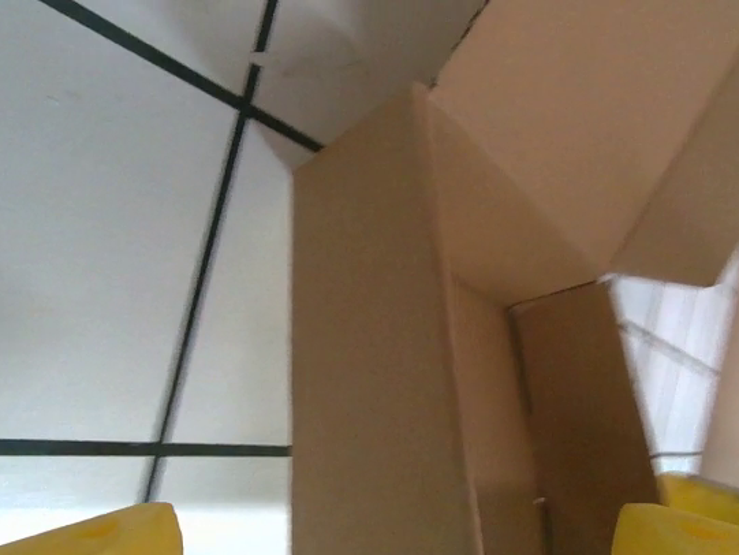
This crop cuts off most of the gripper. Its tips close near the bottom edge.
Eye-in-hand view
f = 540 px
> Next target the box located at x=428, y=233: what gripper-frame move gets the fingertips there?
Right: 0.8 cm, up: 3.6 cm, forward: 5.6 cm.
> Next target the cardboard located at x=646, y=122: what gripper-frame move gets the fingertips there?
Right: 10.1 cm, up: 5.2 cm, forward: 16.2 cm.
